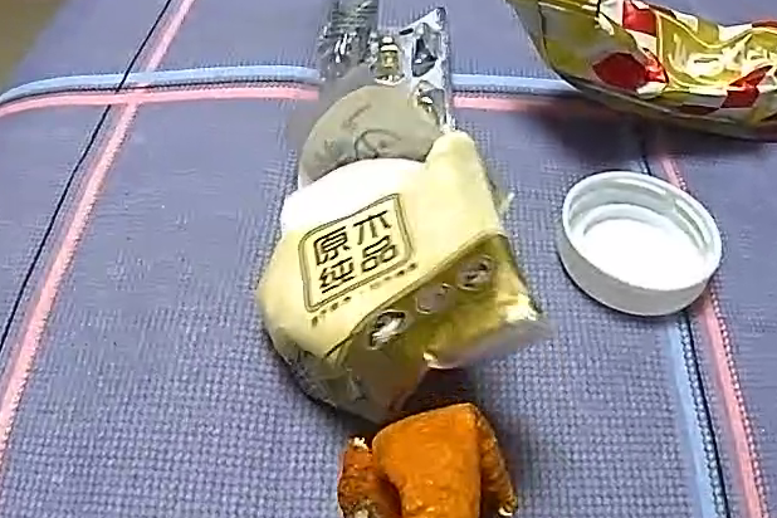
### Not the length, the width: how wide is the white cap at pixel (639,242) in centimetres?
4.0cm

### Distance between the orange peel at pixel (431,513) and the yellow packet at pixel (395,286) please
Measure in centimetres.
4.6cm

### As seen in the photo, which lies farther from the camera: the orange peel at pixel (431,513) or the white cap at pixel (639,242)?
the white cap

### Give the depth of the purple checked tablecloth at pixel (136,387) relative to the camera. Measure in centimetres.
15.6cm

